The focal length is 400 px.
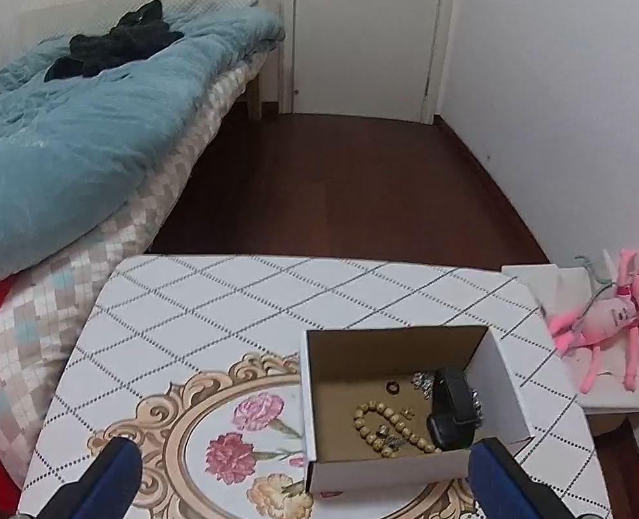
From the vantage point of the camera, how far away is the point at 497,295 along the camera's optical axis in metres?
0.47

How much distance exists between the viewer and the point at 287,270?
474 millimetres

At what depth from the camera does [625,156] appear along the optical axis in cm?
76.8

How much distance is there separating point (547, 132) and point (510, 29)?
53.2cm

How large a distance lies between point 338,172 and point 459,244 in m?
0.60

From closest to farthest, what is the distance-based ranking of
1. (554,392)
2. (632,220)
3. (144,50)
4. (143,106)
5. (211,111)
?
(554,392) < (143,106) < (632,220) < (211,111) < (144,50)

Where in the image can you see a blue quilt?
(8, 176)

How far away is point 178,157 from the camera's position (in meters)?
0.73

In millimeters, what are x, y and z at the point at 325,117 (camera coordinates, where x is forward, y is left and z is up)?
(2195, -42, 820)

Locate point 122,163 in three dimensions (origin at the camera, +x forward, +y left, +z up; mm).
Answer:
(507, 275, 145)

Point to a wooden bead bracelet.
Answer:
(374, 432)

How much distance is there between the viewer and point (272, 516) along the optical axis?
0.25 m

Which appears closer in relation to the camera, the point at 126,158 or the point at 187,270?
the point at 187,270

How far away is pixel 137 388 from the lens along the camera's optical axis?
33.2 cm

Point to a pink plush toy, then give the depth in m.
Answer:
(611,318), 0.695 m

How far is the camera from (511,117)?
1379mm

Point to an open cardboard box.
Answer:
(507, 396)

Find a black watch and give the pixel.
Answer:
(452, 419)

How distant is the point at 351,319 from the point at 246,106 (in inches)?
80.01

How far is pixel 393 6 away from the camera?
71.11 inches

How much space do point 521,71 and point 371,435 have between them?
4.852ft
